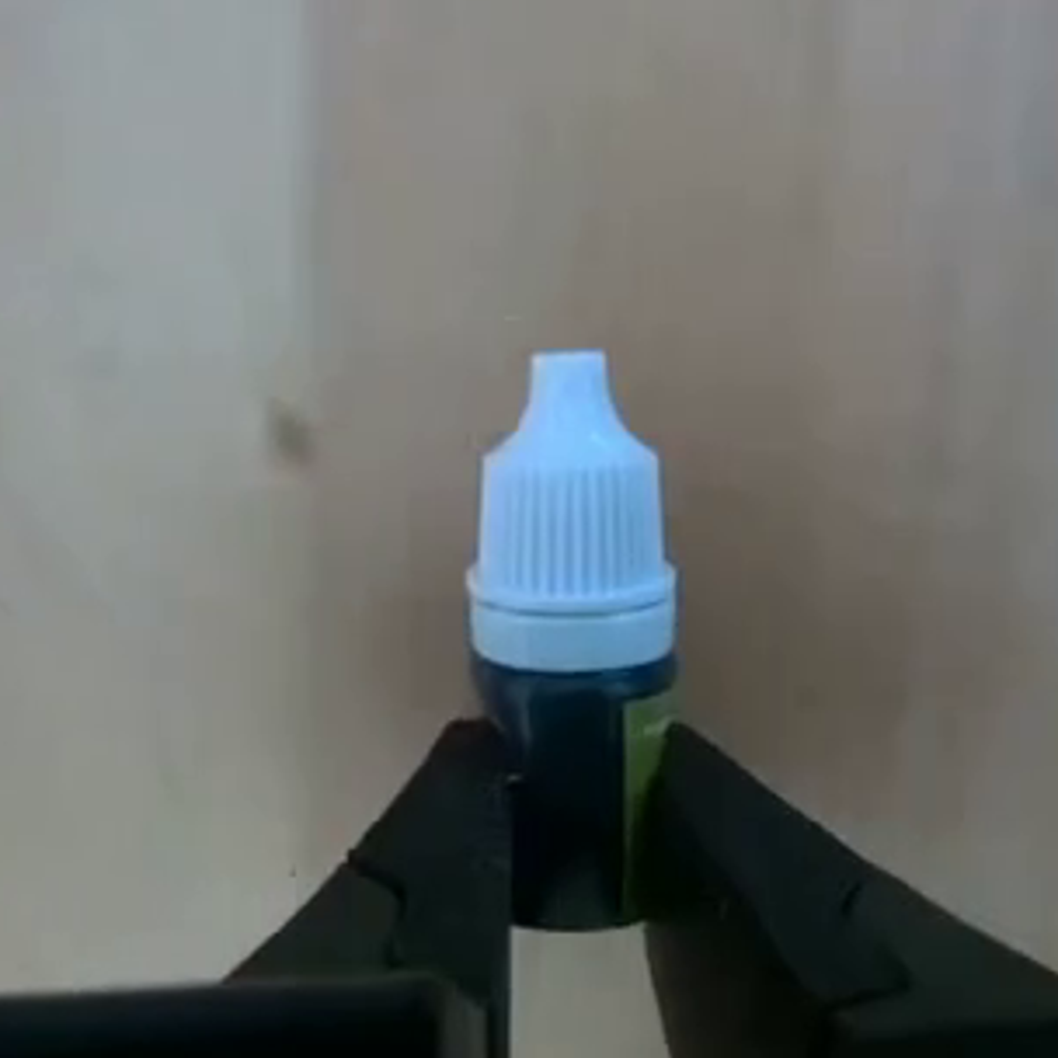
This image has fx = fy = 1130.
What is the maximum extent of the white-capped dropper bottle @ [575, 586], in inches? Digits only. 1.9
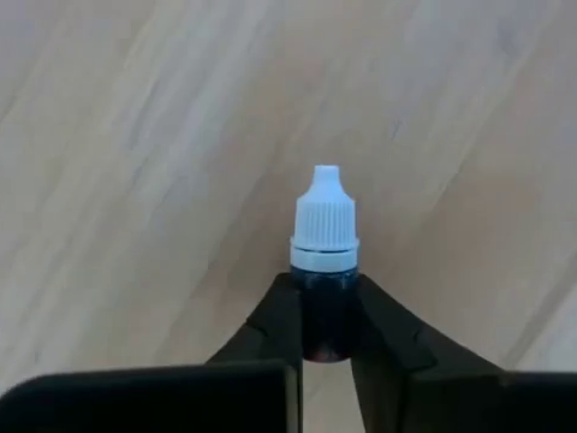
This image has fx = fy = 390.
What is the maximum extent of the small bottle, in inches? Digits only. 1.9
